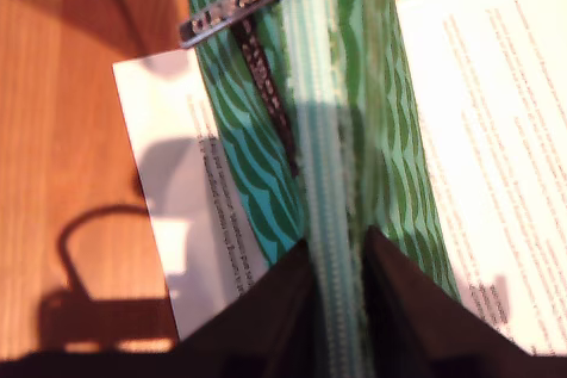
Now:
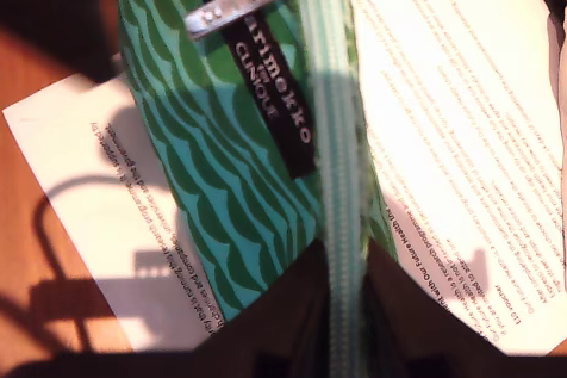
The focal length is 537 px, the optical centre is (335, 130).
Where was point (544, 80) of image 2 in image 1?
out of view
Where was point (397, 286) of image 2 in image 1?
on the gripper
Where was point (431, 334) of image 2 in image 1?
on the gripper
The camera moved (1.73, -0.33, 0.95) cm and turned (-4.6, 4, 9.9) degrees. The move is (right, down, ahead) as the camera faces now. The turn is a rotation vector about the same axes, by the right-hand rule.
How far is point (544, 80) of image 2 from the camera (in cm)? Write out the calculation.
Match in image 1: out of view, so can't triangulate
Depth ≈ 26.9 cm
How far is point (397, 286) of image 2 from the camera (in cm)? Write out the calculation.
Match in image 1: it moves with the camera, so can't triangulate
Depth ≈ 9.8 cm
